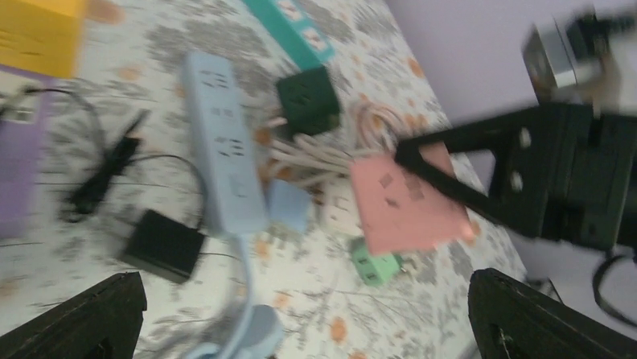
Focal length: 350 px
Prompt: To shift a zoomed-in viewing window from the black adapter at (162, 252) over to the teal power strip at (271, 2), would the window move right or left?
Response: right

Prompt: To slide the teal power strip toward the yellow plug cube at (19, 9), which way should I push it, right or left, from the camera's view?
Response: left

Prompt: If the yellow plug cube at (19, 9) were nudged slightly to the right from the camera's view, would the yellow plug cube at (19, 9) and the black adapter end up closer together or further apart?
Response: closer together

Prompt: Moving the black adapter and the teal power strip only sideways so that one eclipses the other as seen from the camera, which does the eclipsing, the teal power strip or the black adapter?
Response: the black adapter

